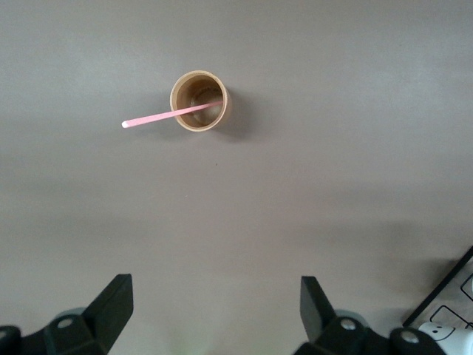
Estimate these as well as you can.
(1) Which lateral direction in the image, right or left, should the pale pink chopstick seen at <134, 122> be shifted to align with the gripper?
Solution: Right
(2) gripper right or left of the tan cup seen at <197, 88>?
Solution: Right
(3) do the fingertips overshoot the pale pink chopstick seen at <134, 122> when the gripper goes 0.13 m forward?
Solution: Nope
